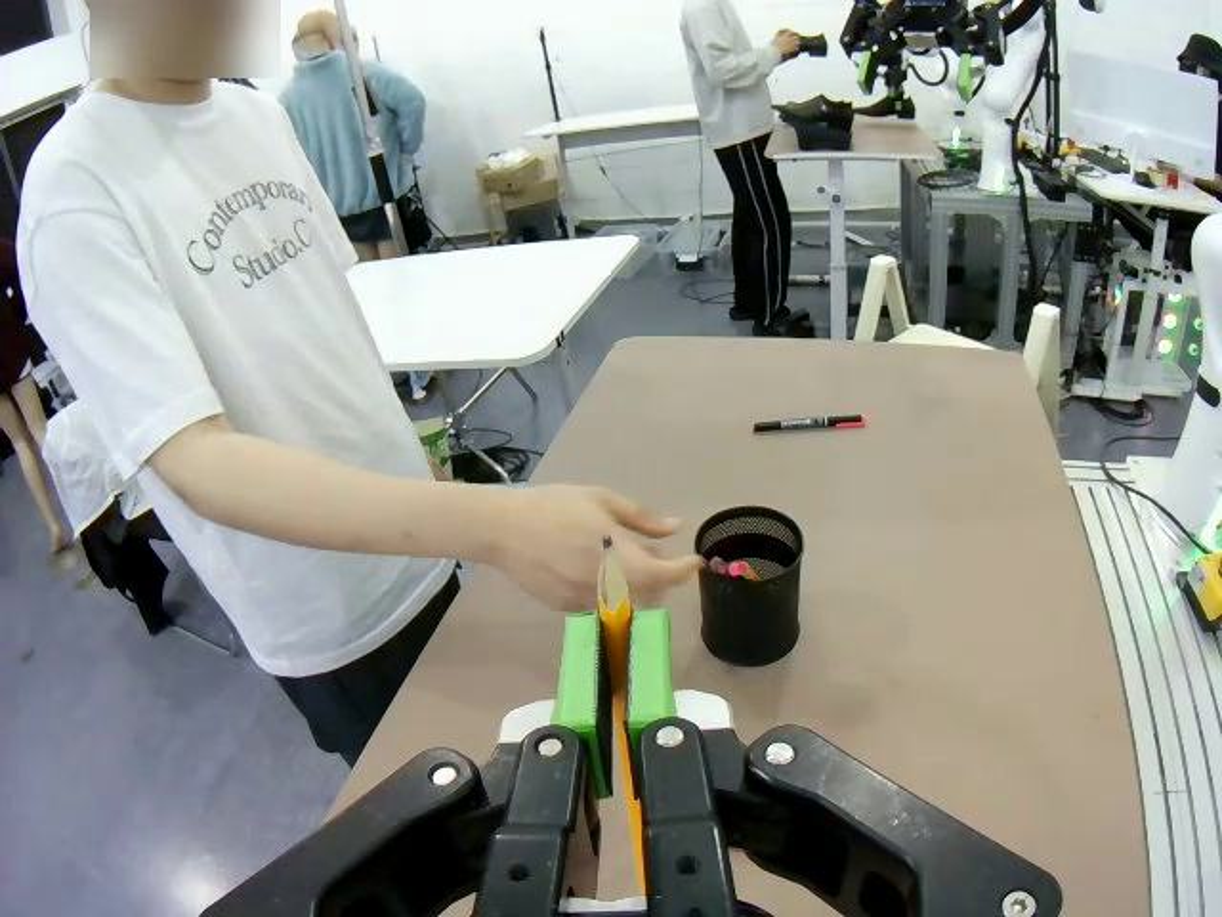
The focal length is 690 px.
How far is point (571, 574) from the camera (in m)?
0.451
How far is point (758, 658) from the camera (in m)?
0.531
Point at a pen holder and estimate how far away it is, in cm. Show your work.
Pixel: (749, 619)
Edges: (749, 507), (749, 665)
Apparent size = 665 - 507 = 158 px
True size ≈ 12.7 cm
Distance from the camera = focal length * true size / apparent size = 690 * 12.7 / 158 = 55.5 cm
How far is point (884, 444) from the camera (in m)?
0.744
